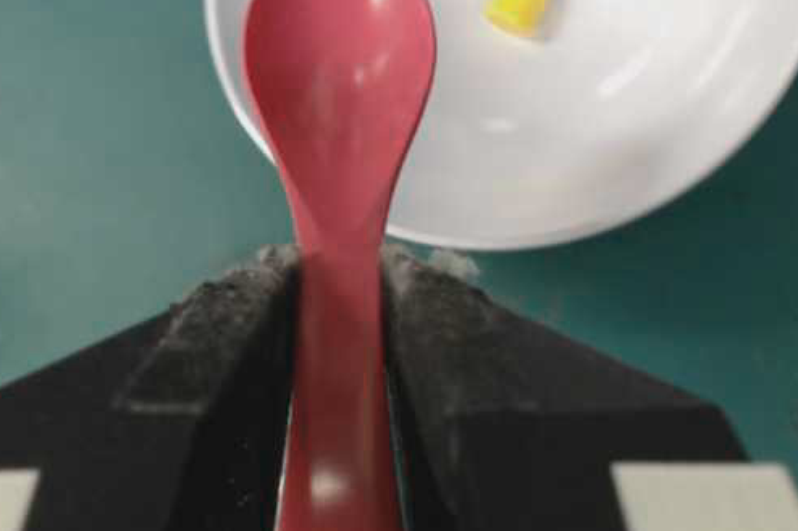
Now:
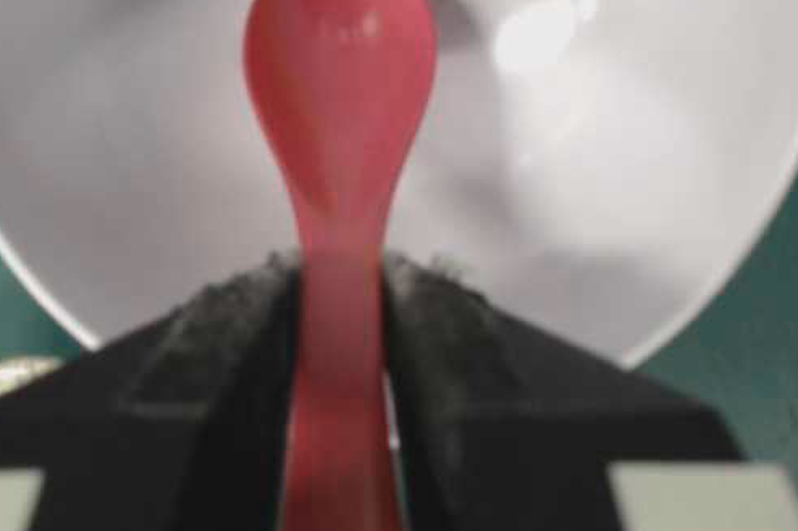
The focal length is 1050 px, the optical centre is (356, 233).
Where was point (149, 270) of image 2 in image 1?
hidden
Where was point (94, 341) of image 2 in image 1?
hidden
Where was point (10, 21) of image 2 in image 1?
[246, 1]
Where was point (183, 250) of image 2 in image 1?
hidden
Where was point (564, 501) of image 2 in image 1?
on the gripper
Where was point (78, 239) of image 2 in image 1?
hidden
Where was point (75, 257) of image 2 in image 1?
hidden
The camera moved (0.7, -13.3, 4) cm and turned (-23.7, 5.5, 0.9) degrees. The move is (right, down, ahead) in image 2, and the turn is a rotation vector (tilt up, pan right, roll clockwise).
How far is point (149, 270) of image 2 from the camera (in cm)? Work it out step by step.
Match in image 1: hidden, so can't triangulate
Depth ≈ 20.1 cm
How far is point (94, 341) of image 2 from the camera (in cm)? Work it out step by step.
Match in image 1: hidden, so can't triangulate
Depth ≈ 18.5 cm
